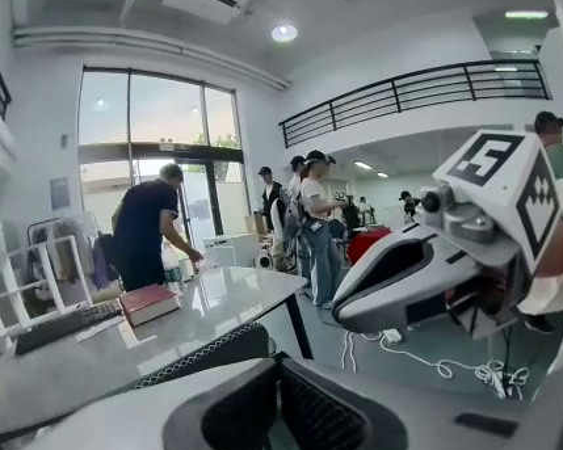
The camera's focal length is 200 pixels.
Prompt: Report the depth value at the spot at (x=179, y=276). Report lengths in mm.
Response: About 737 millimeters

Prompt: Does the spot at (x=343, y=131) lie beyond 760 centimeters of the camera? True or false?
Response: False

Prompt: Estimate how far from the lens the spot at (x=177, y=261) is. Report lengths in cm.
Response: About 75.5 centimeters

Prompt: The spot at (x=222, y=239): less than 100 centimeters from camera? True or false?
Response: False

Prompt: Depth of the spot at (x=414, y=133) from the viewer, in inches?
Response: About 136.2 inches

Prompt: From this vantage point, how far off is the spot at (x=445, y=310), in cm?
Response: About 9.9 centimeters

